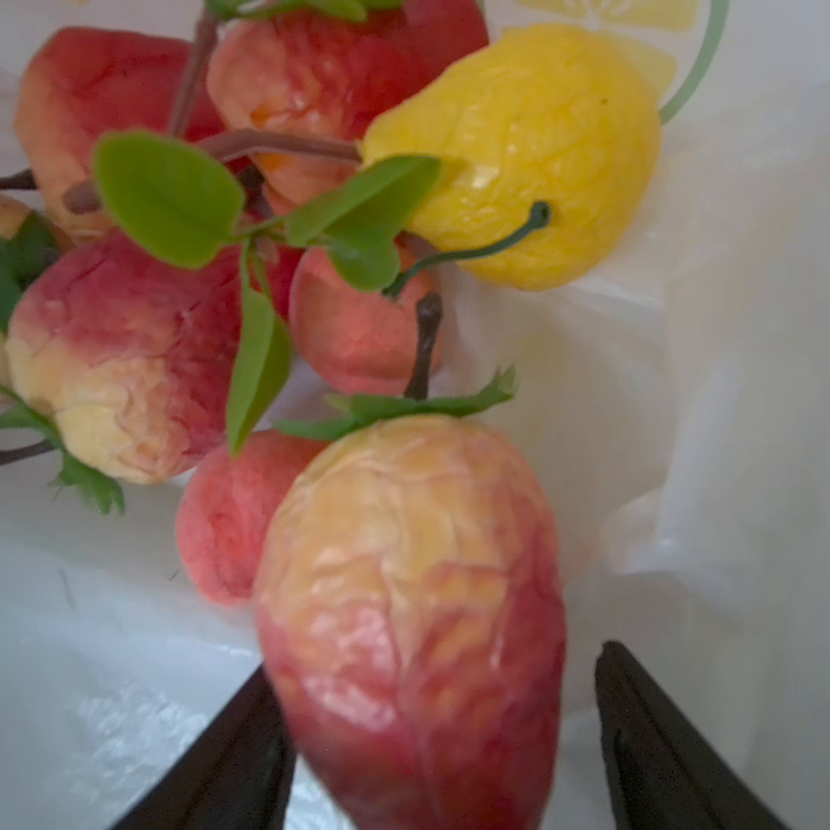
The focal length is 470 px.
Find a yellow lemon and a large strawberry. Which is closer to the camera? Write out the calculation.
Yellow lemon: at (523, 144), depth: about 9.6 cm
Large strawberry: at (409, 575), depth: about 6.8 cm
Depths: 6.8 < 9.6
Answer: large strawberry
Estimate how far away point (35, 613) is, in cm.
13.1
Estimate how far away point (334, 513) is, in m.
0.074
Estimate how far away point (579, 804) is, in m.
0.108
